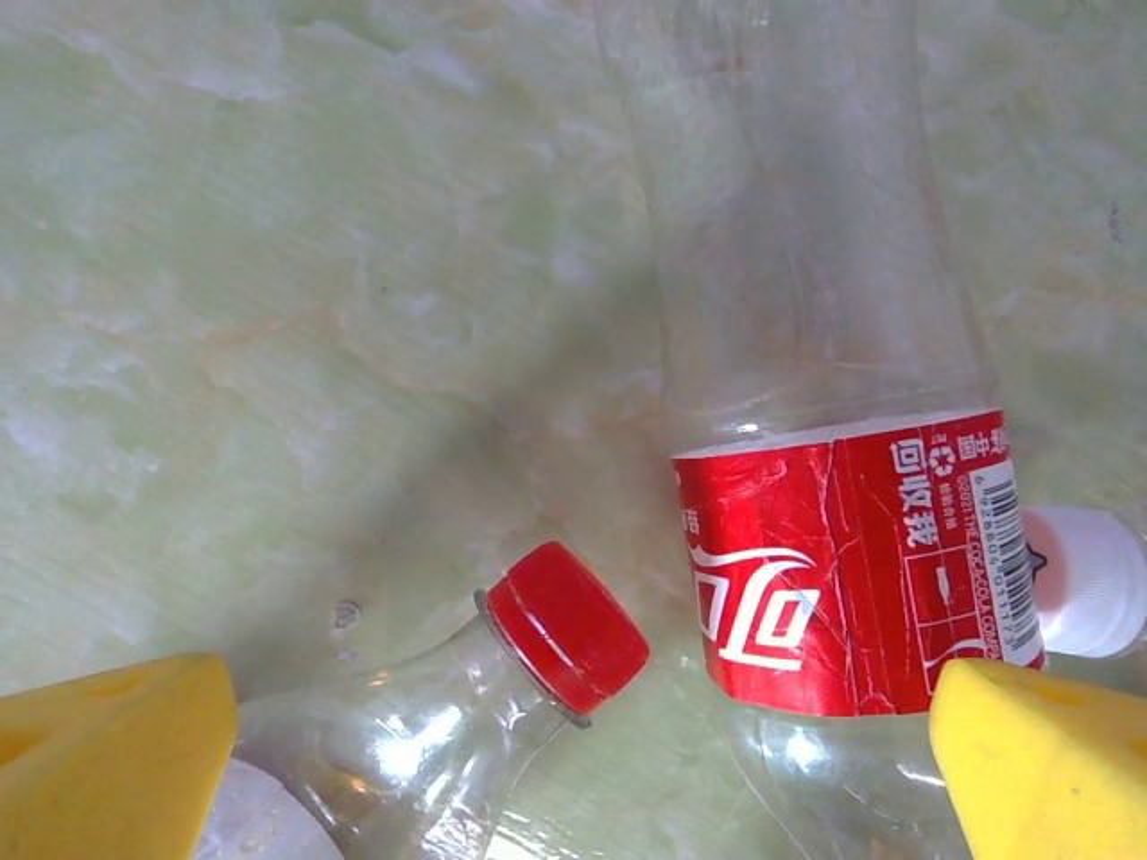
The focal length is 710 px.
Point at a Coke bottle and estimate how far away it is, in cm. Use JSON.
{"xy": [843, 461], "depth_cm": 11.3}
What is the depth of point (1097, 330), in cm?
18.3
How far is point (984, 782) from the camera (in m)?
0.079
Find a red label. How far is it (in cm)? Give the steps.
Position in the image: (862, 559)
Opposite edges: (698, 599), (1024, 544)
Size in the image = sqrt((1024 - 698)**2 + (599 - 544)**2) = 331 px
True size ~ 5.7 cm
Depth = focal length * true size / size in the image = 710 * 5.7 / 331 = 12.2 cm
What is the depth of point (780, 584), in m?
0.118
